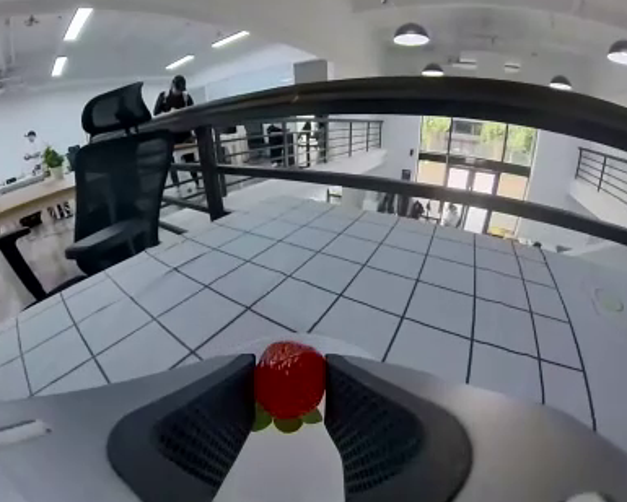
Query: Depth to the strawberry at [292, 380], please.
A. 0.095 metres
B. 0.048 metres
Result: A
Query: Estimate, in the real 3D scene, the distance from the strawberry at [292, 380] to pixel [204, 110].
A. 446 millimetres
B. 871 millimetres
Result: B
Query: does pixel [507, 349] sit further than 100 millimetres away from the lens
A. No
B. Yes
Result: B
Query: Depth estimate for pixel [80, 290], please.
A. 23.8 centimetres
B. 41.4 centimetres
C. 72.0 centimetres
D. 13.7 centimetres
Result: A
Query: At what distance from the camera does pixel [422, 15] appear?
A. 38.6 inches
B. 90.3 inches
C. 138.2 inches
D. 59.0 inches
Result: C
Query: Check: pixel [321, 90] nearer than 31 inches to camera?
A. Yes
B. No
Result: A
